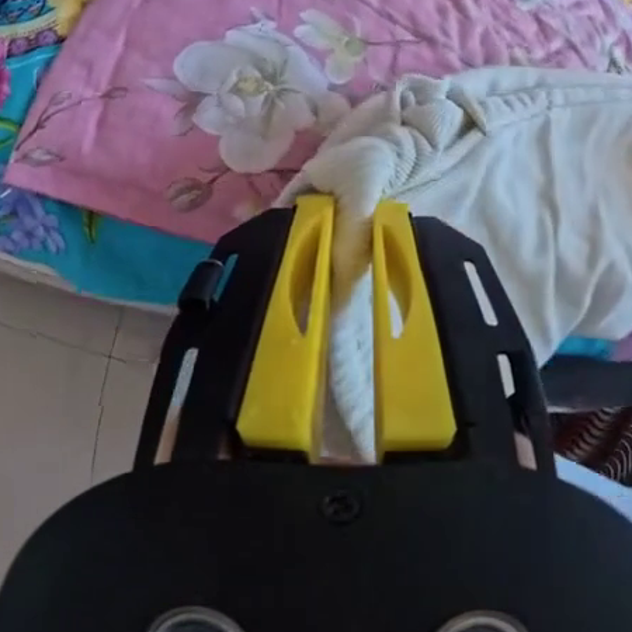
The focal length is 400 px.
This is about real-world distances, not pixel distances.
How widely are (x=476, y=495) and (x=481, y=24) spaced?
54.4 centimetres

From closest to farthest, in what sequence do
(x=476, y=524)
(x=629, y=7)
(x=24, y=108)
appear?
(x=476, y=524)
(x=24, y=108)
(x=629, y=7)

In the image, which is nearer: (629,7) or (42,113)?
(42,113)

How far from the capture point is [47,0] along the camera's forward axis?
228 mm

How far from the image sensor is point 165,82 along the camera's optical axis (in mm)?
252

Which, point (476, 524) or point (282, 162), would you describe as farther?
point (282, 162)

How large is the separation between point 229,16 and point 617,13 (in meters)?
1.035

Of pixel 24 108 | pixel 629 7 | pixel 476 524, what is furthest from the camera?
pixel 629 7

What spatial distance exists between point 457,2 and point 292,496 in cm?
55.3

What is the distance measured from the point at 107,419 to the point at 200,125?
0.735 m

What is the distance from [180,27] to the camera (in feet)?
0.834

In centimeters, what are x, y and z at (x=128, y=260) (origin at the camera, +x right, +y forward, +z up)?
(-14.6, 29.1, 3.6)

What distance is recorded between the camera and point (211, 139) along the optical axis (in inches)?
10.46

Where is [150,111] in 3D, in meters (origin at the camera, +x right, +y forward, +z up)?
(-0.126, 0.251, 0.141)

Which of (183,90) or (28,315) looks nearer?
(183,90)

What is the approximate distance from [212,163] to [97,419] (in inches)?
28.67

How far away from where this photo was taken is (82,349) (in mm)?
786

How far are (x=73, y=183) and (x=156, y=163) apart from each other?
0.063 meters

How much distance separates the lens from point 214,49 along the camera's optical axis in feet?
0.856

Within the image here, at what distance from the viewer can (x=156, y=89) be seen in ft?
0.823

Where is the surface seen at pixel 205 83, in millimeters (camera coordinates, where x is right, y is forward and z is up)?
(-90, 260, 171)

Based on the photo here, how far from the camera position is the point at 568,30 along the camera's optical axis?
49.4 centimetres

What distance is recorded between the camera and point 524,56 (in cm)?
40.9
